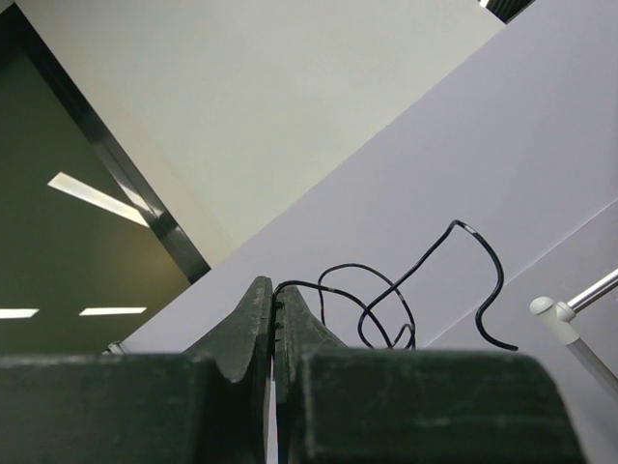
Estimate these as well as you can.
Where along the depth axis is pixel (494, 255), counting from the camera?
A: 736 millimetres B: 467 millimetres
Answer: A: 736 millimetres
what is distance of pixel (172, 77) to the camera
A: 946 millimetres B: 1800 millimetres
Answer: A: 946 millimetres
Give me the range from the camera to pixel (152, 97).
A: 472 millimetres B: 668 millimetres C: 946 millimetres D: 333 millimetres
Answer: C: 946 millimetres
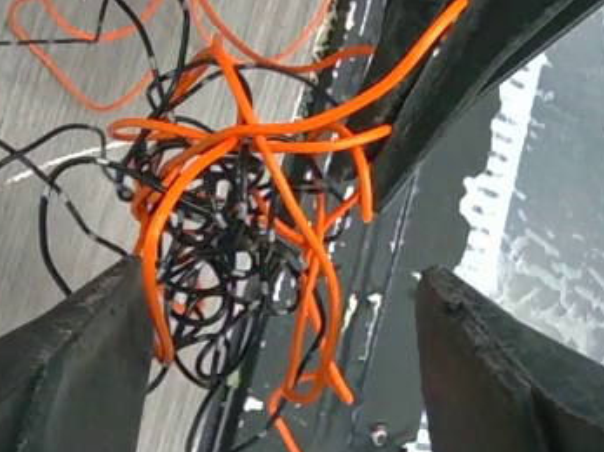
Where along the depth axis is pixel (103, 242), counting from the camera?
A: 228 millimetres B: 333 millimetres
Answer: B: 333 millimetres
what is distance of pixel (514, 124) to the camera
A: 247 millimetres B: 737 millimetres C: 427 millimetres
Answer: C: 427 millimetres
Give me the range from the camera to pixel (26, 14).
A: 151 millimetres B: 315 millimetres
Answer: B: 315 millimetres
